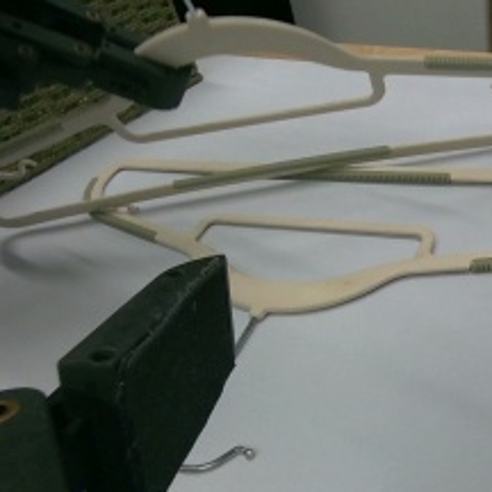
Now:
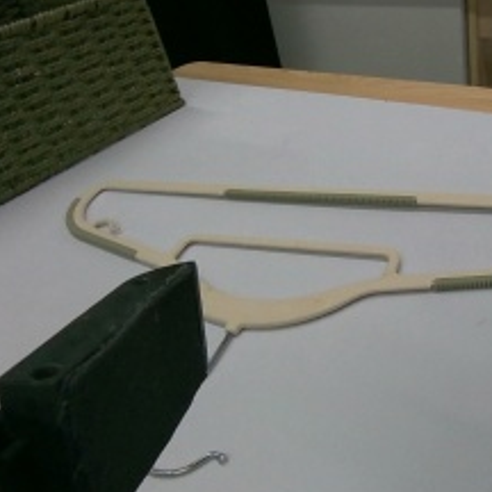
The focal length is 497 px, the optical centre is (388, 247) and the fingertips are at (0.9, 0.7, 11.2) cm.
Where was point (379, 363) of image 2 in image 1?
[414, 350]
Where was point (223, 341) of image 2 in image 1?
[248, 326]
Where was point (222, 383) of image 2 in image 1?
[248, 371]
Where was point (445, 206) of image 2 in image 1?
[482, 182]
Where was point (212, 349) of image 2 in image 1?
[238, 335]
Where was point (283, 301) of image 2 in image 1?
[310, 285]
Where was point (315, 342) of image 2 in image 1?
[344, 327]
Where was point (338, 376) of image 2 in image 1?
[370, 365]
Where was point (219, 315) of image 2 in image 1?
[244, 299]
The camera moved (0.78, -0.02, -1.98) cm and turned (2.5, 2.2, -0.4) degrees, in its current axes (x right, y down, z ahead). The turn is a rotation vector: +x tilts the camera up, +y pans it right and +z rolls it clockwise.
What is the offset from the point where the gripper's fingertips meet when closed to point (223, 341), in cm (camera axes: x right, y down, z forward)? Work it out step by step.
Same point in image 1: (248, 326)
Lens distortion: small
Corrected for the turn = (248, 326) rotated by (-2.5, -2.2, 0.4) degrees = (225, 348)
Shift in y = 348 - 341 = 7 px, too small to triangulate
Depth by eye ≈ 26.1 cm
Right of the camera = (x - centre x) * depth / focal length = (223 - 388) * 26.1 / 497 = -8.7 cm
Down from the camera = (y - centre y) * depth / focal length = (341 - 247) * 26.1 / 497 = 4.9 cm
Offset = (right, down, depth) - fingertips = (-8.7, 4.9, 26.1) - (0.9, 0.7, 11.2) = (-9.6, 4.2, 14.9) cm
Would closing now pinch that exact spot? no
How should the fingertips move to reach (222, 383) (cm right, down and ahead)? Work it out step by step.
Same point in image 1: (248, 371)
Lens distortion: small, but there's too little parallax to triangulate reliably
Depth by eye ≈ 24.1 cm
Right of the camera = (x - centre x) * depth / focal length = (222 - 388) * 24.1 / 497 = -8.0 cm
Down from the camera = (y - centre y) * depth / focal length = (383 - 247) * 24.1 / 497 = 6.6 cm
Offset = (right, down, depth) - fingertips = (-8.0, 6.6, 24.1) - (0.9, 0.7, 11.2) = (-8.9, 5.9, 12.9) cm
Would closing now pinch that exact spot? no
